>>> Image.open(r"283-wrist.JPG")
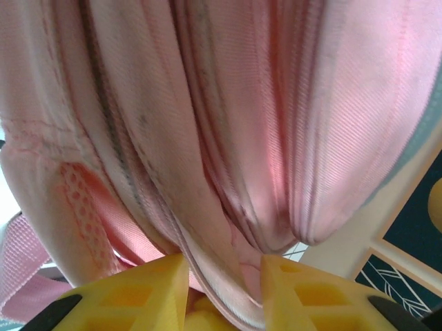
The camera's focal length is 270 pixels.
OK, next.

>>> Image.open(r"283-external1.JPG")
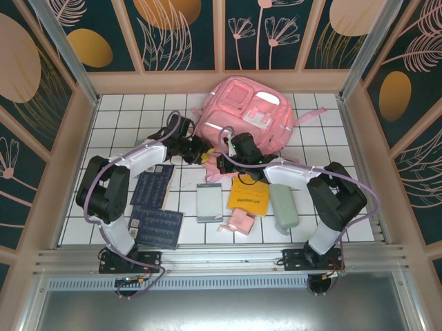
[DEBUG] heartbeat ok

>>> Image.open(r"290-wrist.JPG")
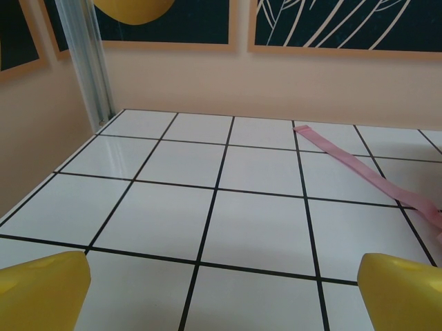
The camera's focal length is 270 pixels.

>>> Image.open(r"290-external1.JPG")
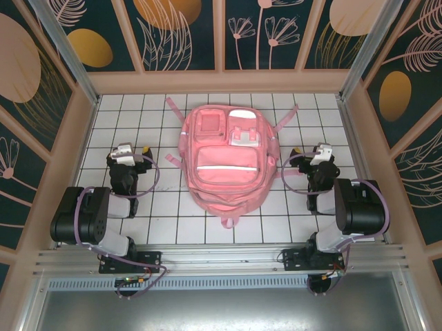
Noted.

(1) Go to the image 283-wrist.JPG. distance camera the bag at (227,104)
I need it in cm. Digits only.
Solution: 7.7
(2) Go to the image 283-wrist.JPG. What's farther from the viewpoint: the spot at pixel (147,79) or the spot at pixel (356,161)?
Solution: spot at pixel (356,161)
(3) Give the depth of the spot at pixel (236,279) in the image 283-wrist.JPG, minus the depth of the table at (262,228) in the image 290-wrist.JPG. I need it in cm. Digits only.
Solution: -17.9
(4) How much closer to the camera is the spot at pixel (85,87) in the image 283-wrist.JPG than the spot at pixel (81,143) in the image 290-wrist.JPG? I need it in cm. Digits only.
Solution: 40.0
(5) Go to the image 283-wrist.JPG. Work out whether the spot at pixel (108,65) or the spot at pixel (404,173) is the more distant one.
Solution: spot at pixel (404,173)
